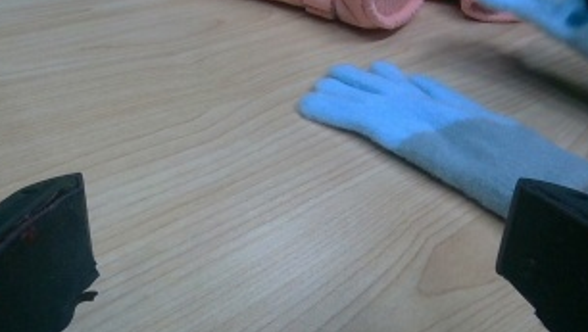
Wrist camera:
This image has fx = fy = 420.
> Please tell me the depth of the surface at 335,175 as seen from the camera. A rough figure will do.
0.19 metres
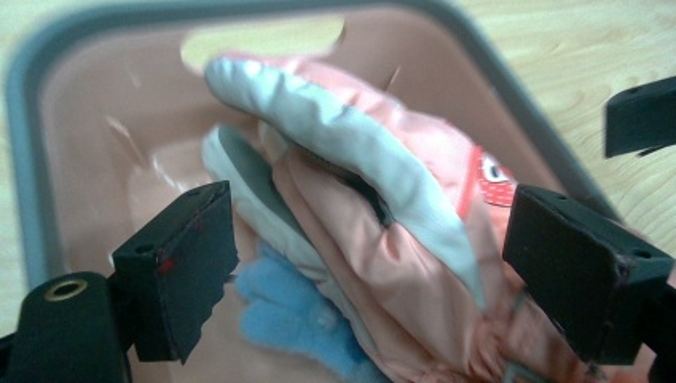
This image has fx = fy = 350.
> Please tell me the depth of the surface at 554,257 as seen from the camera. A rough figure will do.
0.08 metres
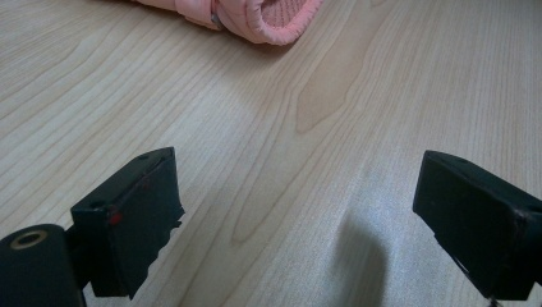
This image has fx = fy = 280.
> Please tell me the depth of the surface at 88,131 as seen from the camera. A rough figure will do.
0.12 metres
